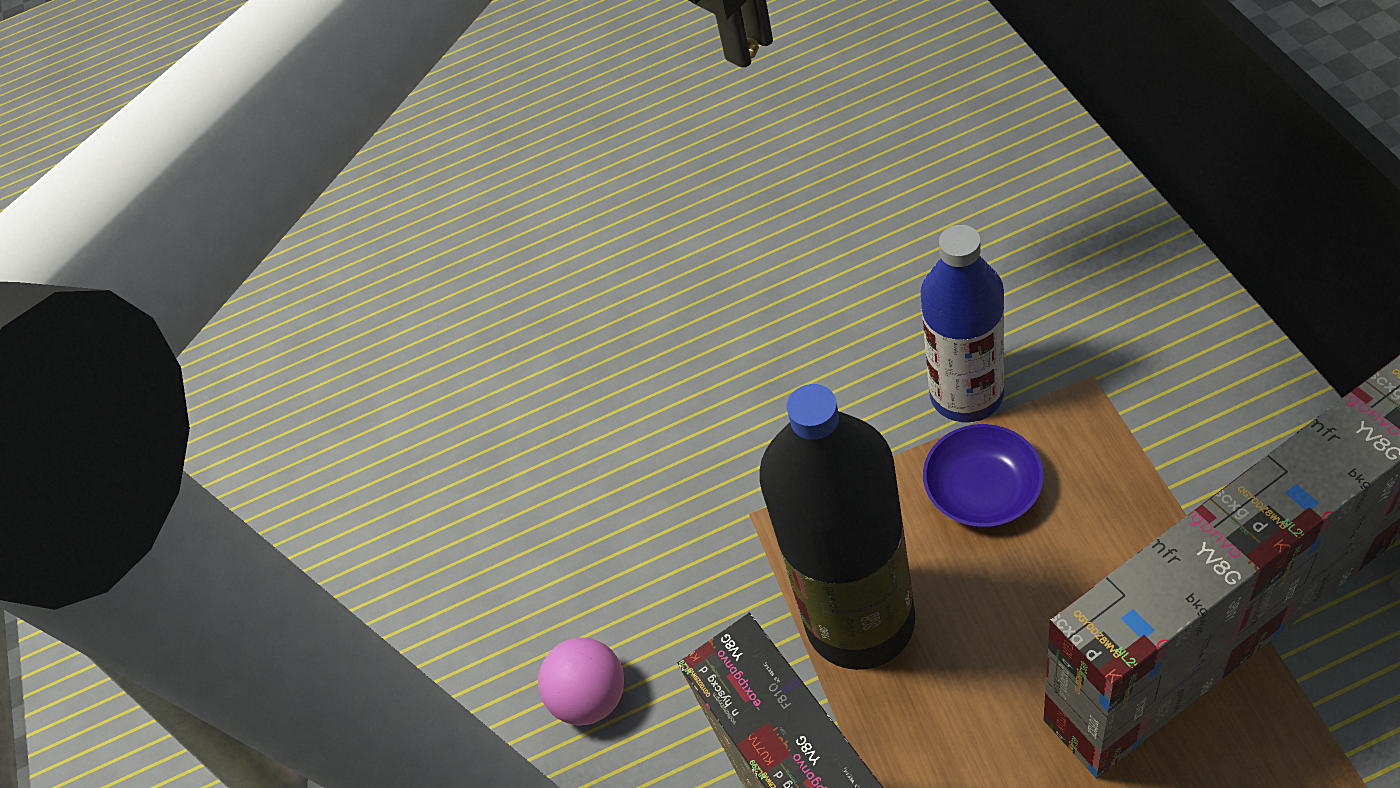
How far from the camera would you say the bowl near [983, 475] is? No need to be exact. Write numbers in words. one hundred eight centimetres
Between the bottle near [840, 531] and point [1271, 56], how much farther out is the latter? No need to be exact. Write numbers in words. thirty-one centimetres
Give me the depth of the ball near [581, 681]. No need to be exact. Write numbers in words. ninety-nine centimetres
